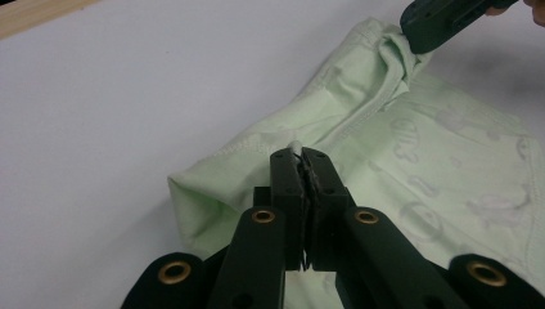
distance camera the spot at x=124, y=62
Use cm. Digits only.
21.0
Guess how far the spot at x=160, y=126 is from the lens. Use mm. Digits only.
175
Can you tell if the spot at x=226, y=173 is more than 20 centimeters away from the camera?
No.
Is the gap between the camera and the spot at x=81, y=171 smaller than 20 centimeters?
Yes.
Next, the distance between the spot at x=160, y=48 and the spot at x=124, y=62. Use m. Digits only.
0.030
